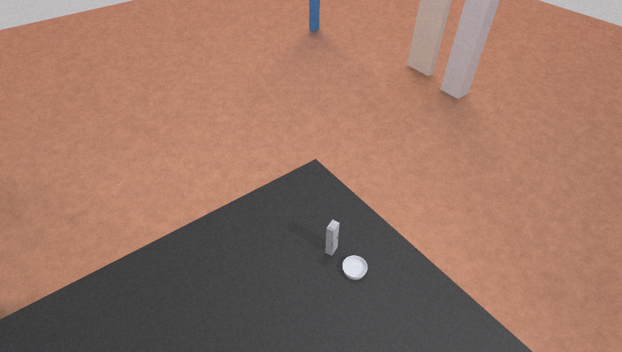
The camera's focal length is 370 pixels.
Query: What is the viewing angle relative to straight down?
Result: 45 deg
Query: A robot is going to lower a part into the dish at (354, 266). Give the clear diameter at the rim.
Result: 59 mm
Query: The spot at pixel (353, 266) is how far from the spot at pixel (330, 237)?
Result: 99 mm
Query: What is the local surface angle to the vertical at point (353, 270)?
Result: 90 deg
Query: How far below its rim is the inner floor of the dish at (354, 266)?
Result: 12 mm
